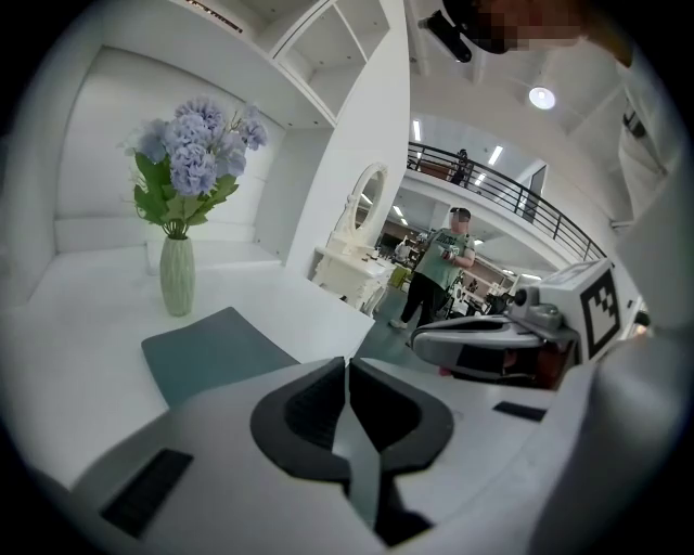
Operator: Would the teal rectangle at column 211, row 353 be farther from the viewpoint than the spot at pixel column 405, row 184? (yes/no)
Robot: No
Operator: Would the spot at pixel column 492, row 275 be farther from the viewpoint than the spot at pixel column 291, row 322? (yes/no)
Robot: Yes
Operator: Would the spot at pixel column 475, row 168 be farther from the viewpoint than the spot at pixel column 299, row 272? (yes/no)
Robot: Yes
Operator: Would the spot at pixel column 476, row 347 be farther from the viewpoint than the spot at pixel column 261, row 220? (yes/no)
Robot: No
Operator: How far is the spot at pixel column 405, row 184 away from the teal rectangle at column 211, row 353 in centimetres?
Robot: 458
Operator: How far apart, point to point, are the spot at pixel column 492, row 275 and the spot at pixel column 299, row 272 in centimetres?
Robot: 527
